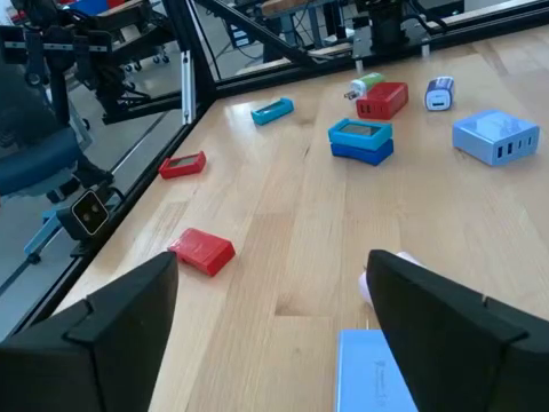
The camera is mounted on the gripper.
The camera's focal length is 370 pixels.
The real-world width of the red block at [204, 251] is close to 3 cm.
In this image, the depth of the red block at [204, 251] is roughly 34 cm.
